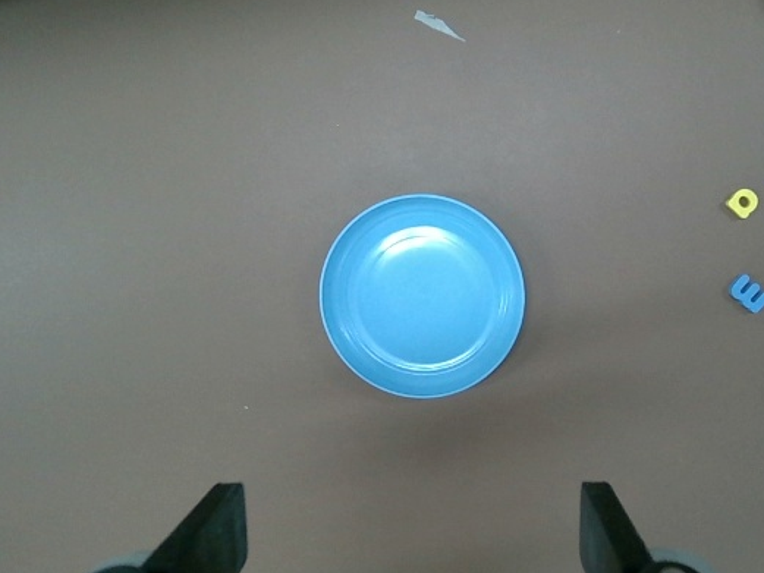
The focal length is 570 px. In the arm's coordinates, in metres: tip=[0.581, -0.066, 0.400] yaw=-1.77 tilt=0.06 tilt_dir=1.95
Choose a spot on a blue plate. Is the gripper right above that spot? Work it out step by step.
Blue plate: at (424, 296)
Spot straight below the gripper: (460, 294)
Gap right in the picture ~ -0.035 m
Gap up in the picture ~ -0.001 m
Picture right, in the arm's axes = (cos(yaw), sin(yaw)) = (cos(-1.77), sin(-1.77)) = (-0.198, -0.980)
Picture up, in the arm's axes = (-sin(yaw), cos(yaw)) = (0.980, -0.198)
Move = gap right * picture right + gap up * picture up = -0.035 * (-0.198, -0.980) + (-0.001) * (0.980, -0.198) = (0.006, 0.034) m
New position = tip + move = (0.581, -0.066) + (0.006, 0.034) = (0.587, -0.032) m
Length of the move = sqrt(0.006**2 + 0.034**2) = 0.035 m
Lined up (within 0.02 m)? 0.035 >= 0.02, so no
